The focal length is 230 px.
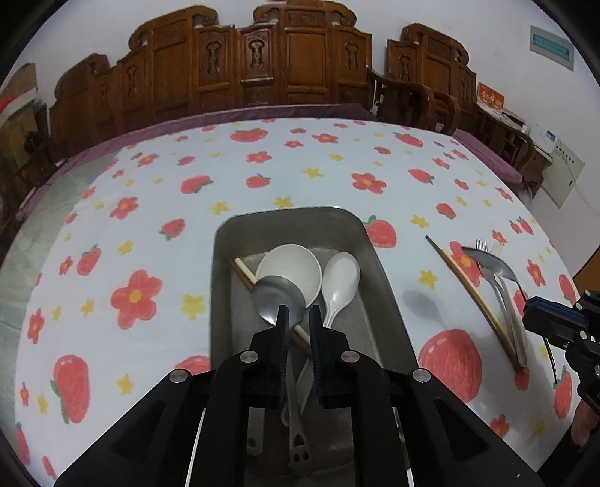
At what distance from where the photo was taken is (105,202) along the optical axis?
0.976ft

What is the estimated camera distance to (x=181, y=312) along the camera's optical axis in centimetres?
18.9

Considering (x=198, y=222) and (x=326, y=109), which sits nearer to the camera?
(x=198, y=222)

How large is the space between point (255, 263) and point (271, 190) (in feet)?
0.42

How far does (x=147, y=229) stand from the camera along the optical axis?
0.837ft

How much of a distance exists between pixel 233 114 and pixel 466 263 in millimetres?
1035

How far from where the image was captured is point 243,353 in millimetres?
81

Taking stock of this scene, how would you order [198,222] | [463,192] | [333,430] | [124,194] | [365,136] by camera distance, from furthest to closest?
[365,136]
[463,192]
[124,194]
[198,222]
[333,430]

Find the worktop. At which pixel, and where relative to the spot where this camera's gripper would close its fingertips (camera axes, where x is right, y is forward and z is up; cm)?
[150,210], offset (-21.5, 14.8, 9.9)

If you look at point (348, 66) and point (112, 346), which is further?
point (348, 66)

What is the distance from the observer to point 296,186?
313mm

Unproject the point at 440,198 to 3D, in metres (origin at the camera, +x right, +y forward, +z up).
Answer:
(0.232, 0.320, 0.093)

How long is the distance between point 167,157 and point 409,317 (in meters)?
0.49

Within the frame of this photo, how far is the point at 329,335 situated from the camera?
0.314 ft

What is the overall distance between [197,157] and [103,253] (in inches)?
9.57

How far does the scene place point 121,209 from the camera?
28.3 centimetres

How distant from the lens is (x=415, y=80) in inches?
36.24

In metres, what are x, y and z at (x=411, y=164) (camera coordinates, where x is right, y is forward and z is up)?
(0.216, 0.384, 0.175)
